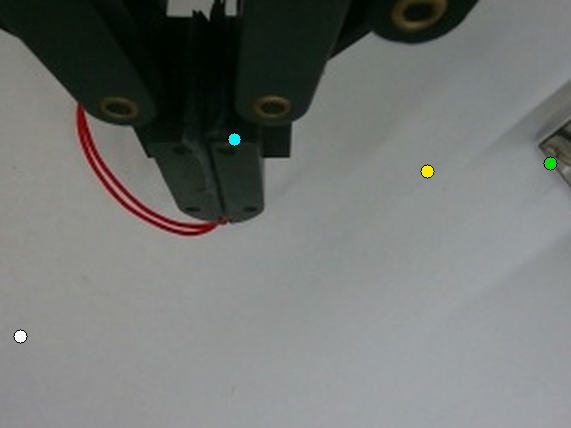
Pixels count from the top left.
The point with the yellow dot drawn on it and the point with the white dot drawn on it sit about seventeen centimetres from each other.
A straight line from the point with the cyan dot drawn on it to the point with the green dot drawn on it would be twelve centimetres long.
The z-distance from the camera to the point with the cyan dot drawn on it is eight centimetres.
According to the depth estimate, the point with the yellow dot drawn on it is sixteen centimetres from the camera.
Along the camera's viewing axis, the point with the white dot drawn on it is eighteen centimetres out.
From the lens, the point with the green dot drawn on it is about sixteen centimetres away.
